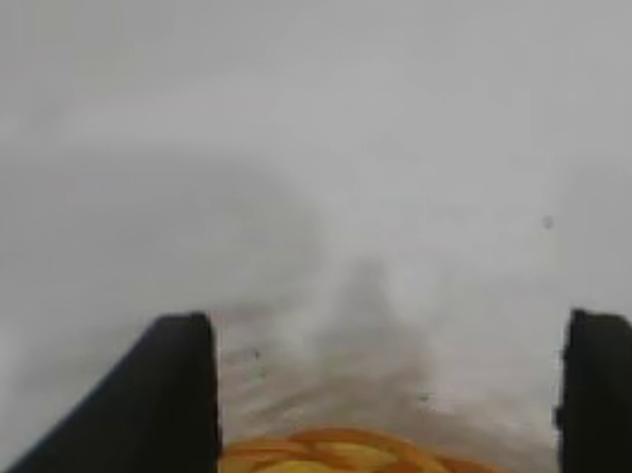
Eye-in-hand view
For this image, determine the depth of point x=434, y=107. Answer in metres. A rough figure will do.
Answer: 0.28 m.
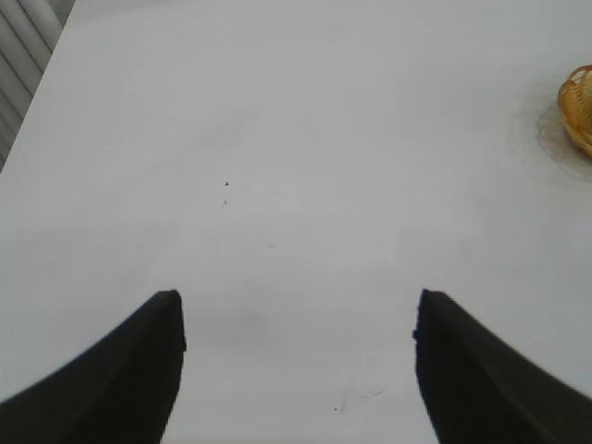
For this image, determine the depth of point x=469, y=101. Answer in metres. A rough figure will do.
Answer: 0.46 m.
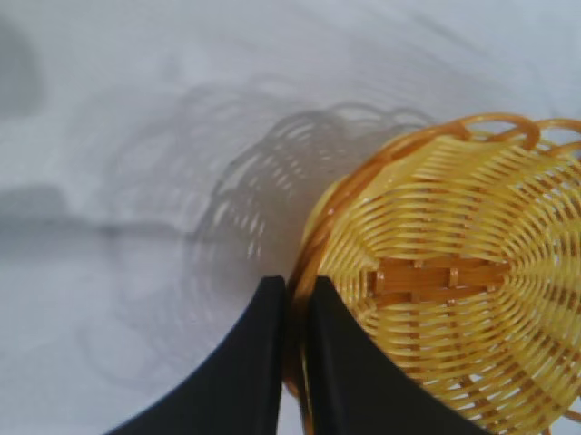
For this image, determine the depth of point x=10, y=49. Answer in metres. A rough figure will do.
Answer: 0.12 m.
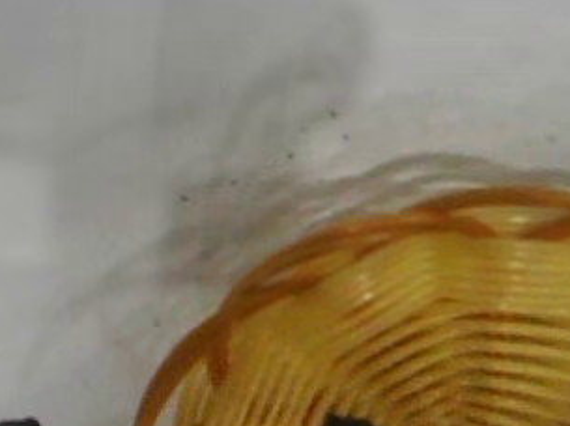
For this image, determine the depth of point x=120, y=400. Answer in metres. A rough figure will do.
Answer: 0.18 m.
